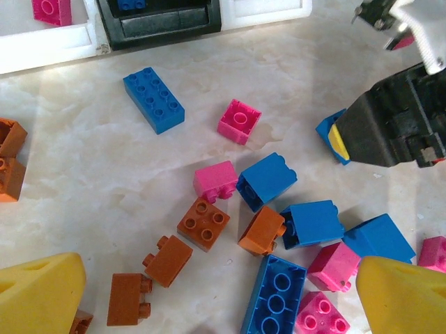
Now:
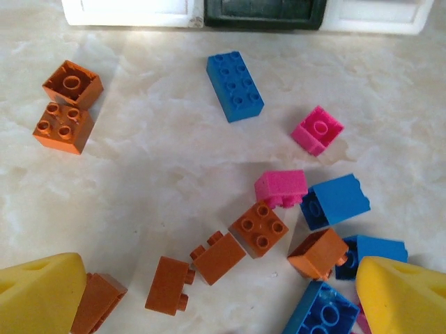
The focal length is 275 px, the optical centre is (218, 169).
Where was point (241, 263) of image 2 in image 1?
[194, 259]
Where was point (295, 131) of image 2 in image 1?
[218, 127]
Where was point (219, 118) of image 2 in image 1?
[148, 132]
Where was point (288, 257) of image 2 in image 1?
[238, 241]
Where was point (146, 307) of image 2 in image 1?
[108, 325]
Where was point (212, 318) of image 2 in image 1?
[180, 317]
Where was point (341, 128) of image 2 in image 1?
[259, 114]
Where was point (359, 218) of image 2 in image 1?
[294, 190]
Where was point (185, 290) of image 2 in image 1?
[146, 299]
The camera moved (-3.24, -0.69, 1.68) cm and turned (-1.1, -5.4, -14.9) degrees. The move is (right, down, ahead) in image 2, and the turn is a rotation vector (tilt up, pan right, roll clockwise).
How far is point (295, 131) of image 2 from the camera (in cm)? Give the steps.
In image 1: (218, 127)
Lens distortion: small
Without the rotation = (218, 127) rotated by (1.1, 5.4, 14.9) degrees = (255, 126)
Parallax in x = 255 - 295 = -40 px
Pixels from centre = 255 - 218 = 37 px
Depth = (focal length * move right - pixels from centre * move ahead) / parallax = (275 * (-3.24) - 37 * 1.68) / (-40) = (-891 - 62.16) / (-40) = -953.16 / (-40) = 23.8 cm
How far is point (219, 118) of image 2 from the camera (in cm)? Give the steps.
In image 1: (148, 132)
Lens distortion: small
Without the rotation = (148, 132) rotated by (1.1, 5.4, 14.9) degrees = (187, 114)
Parallax in x = 187 - 219 = -32 px
Pixels from centre = 187 - 218 = -31 px
Depth = (focal length * move right - pixels from centre * move ahead) / parallax = (275 * (-3.24) - (-31) * 1.68) / (-32) = (-891 - (-52.08)) / (-32) = -838.92 / (-32) = 26.2 cm
